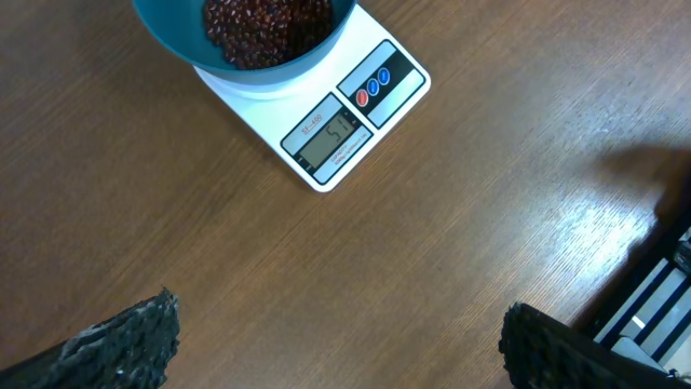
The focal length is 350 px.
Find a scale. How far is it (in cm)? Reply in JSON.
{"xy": [322, 115], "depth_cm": 31.9}
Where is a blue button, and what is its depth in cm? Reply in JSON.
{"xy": [382, 75], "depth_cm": 32.5}
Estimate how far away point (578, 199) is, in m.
0.336
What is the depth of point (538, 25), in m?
0.354
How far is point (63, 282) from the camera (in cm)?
31.9
